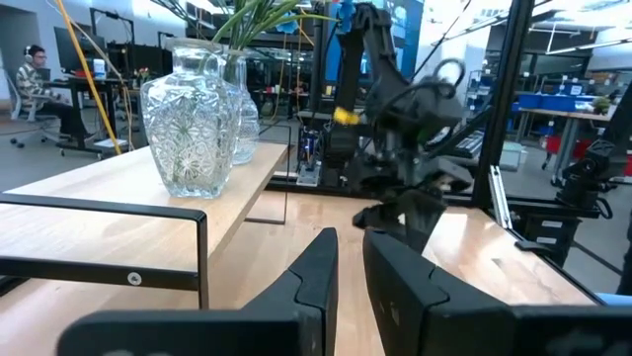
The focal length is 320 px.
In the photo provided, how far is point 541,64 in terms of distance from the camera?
171.91 inches

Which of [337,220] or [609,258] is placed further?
[609,258]

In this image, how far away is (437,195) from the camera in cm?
37.9

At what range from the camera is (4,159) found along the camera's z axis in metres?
3.254

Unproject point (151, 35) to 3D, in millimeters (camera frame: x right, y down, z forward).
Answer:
(-2241, -1958, 4248)

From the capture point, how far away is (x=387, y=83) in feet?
1.623

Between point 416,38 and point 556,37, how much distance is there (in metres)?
4.037

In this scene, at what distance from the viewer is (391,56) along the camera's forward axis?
52.0 centimetres

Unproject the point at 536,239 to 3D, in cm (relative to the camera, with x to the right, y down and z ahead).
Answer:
(52.7, 14.1, 76.5)

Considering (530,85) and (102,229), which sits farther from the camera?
(530,85)

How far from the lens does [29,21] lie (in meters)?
4.082

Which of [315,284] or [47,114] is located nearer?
[315,284]

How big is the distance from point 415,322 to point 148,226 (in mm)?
202

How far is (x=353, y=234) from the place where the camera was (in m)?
0.581

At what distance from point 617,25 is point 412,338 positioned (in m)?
5.385

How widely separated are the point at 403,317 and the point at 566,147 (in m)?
4.417

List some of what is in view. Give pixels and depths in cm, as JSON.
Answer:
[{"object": "empty vase", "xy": [190, 123], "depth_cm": 24.7}, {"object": "shelf", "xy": [149, 227], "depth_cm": 21.4}]

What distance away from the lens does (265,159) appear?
441mm
